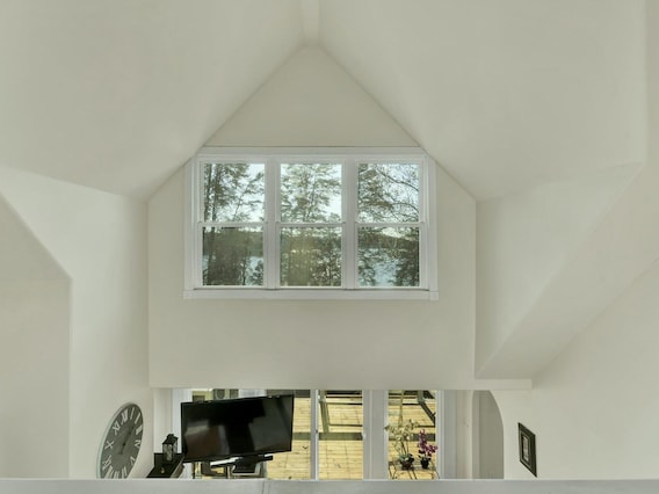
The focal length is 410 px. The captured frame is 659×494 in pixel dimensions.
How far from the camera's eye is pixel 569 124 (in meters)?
1.75

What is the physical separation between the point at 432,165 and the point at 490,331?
1.35m

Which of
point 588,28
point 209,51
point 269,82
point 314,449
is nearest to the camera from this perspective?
point 588,28

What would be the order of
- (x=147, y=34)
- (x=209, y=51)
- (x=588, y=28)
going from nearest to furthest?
1. (x=588, y=28)
2. (x=147, y=34)
3. (x=209, y=51)

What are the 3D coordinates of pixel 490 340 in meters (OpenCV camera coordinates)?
(1.18, 0.69, 3.02)

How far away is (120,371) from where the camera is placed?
2.84 meters

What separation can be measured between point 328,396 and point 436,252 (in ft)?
7.95

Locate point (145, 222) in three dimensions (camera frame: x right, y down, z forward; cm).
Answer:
(-150, -20, 325)

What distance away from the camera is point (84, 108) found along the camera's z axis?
1.77m

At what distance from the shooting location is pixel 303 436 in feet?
15.4

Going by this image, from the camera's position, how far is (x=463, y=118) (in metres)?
2.36

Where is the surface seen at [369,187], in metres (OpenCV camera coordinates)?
(0.33, -0.50, 3.41)

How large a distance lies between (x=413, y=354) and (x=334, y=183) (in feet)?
5.03

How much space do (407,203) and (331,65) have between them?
1.28 meters

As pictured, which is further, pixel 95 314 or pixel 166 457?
pixel 166 457

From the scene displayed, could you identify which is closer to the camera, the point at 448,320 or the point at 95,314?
the point at 95,314

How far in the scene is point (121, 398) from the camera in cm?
286

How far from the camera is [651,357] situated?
2.07 m

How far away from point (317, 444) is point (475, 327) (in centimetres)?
253

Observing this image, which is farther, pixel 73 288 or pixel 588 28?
pixel 73 288

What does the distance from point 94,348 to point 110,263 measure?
0.56 meters

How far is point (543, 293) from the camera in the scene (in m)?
2.37

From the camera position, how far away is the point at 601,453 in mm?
2448
